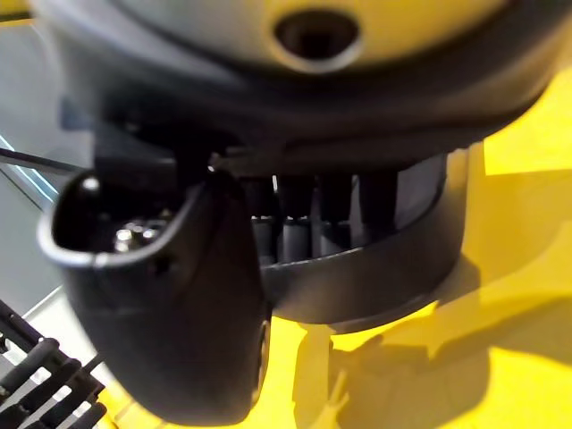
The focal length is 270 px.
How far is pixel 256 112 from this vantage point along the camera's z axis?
49 mm

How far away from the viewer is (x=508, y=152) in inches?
4.96

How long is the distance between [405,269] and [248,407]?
6.6 centimetres

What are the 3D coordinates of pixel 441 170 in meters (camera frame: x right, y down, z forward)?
(0.052, -0.017, 0.092)

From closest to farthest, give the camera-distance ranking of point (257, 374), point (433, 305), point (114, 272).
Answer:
1. point (114, 272)
2. point (257, 374)
3. point (433, 305)

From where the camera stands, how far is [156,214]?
5.1 centimetres

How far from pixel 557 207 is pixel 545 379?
6.4 centimetres

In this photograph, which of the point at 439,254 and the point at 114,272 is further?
the point at 439,254

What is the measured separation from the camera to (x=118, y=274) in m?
0.045

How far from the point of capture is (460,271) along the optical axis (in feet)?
0.369

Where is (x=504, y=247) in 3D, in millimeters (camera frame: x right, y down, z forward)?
(85, 11, 108)

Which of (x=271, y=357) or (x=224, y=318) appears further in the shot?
(x=271, y=357)

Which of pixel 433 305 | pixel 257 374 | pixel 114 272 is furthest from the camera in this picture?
pixel 433 305

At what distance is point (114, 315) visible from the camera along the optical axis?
49 millimetres

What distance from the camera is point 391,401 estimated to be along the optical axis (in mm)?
101

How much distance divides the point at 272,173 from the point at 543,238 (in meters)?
0.108

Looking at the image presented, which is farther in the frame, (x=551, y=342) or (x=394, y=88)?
(x=551, y=342)

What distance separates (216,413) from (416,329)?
79mm

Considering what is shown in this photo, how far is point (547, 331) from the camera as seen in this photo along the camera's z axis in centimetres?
8.6

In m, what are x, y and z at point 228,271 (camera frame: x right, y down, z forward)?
(-0.014, 0.012, 0.060)

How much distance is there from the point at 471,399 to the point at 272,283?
75mm

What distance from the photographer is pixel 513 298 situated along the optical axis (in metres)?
0.097

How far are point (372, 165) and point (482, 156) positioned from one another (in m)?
0.102
